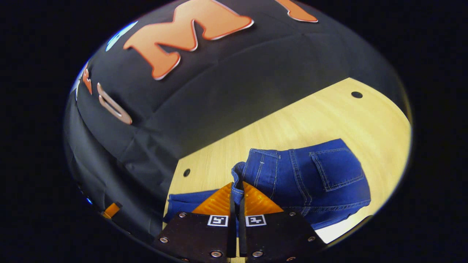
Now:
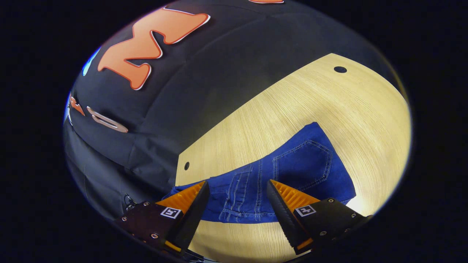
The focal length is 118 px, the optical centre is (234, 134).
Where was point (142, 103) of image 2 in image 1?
[156, 96]
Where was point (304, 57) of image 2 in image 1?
[324, 81]
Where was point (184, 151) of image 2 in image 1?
[185, 157]
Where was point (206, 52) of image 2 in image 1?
[240, 57]
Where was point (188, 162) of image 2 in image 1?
[188, 169]
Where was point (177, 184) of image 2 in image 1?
[171, 189]
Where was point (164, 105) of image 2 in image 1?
[180, 104]
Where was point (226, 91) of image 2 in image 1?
[248, 102]
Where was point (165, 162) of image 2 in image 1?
[162, 164]
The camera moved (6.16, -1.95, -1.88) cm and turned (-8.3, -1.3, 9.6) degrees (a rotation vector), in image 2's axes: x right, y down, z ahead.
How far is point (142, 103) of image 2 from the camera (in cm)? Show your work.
In image 1: (156, 96)
Lens distortion: too large to triangulate
Depth by eye ≈ 34.2 cm
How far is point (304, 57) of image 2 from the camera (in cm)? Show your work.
In image 1: (324, 81)
Lens distortion: too large to triangulate
Depth by eye ≈ 30.9 cm
